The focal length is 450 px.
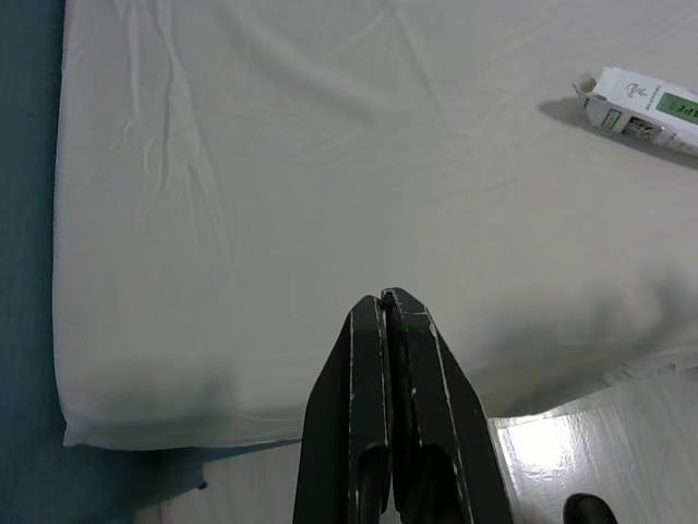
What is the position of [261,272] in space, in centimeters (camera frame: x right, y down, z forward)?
(-8.3, 0.9, 39.4)

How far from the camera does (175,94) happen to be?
48.6cm

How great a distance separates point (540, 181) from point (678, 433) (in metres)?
0.57

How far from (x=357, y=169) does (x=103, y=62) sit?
0.35m

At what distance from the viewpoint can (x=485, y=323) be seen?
1.138ft

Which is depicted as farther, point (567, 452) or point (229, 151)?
point (567, 452)

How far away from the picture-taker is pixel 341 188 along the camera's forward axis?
0.41 metres

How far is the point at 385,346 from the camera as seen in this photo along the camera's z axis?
0.274 ft

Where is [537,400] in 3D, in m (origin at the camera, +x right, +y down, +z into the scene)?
(0.174, 0.131, 0.425)

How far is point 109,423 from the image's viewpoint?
38.6 cm

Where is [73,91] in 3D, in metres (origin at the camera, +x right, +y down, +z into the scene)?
(-0.324, -0.197, 0.510)

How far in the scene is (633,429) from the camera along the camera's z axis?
696 mm

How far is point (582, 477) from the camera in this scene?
26.79 inches

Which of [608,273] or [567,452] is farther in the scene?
[567,452]

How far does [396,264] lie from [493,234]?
0.08 m

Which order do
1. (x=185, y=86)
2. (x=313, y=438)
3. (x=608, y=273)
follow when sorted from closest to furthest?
(x=313, y=438) → (x=608, y=273) → (x=185, y=86)

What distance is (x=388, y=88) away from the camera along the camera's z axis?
0.43 meters

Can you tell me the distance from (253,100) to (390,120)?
0.492 feet

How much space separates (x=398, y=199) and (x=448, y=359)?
0.32 m

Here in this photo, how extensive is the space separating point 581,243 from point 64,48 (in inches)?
24.12

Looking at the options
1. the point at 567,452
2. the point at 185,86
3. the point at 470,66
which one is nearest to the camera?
the point at 470,66

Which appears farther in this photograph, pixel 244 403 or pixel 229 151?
pixel 229 151

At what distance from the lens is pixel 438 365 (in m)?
0.08
